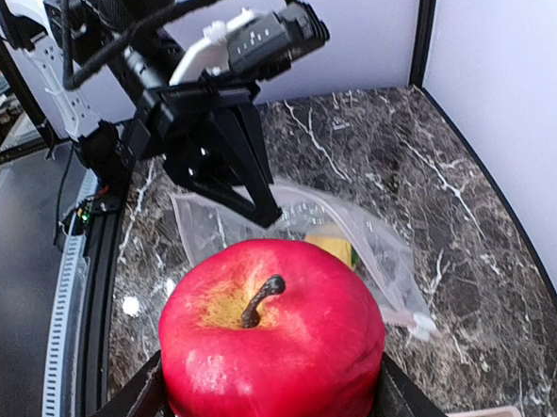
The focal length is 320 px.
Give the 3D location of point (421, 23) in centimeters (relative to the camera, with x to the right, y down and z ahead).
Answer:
(35.2, -45.0, 64.6)

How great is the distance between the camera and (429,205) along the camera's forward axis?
1.700ft

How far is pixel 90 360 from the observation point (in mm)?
396

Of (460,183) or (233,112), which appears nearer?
(233,112)

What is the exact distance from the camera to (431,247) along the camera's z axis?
470 mm

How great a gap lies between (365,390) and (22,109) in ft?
4.59

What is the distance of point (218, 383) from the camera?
0.217 feet

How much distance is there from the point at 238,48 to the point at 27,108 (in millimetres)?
803

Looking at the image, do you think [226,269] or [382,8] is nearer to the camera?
[226,269]

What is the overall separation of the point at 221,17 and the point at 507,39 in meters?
0.56

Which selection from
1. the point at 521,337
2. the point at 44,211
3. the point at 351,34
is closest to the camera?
the point at 521,337

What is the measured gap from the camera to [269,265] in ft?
0.30

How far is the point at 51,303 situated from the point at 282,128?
1.876ft

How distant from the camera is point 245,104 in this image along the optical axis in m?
0.21

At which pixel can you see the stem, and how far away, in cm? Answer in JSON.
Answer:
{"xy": [259, 299], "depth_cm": 7.8}

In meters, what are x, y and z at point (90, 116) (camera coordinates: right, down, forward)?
(-0.329, -0.162, 0.486)

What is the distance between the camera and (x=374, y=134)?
638 millimetres

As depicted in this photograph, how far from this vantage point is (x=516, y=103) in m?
0.45
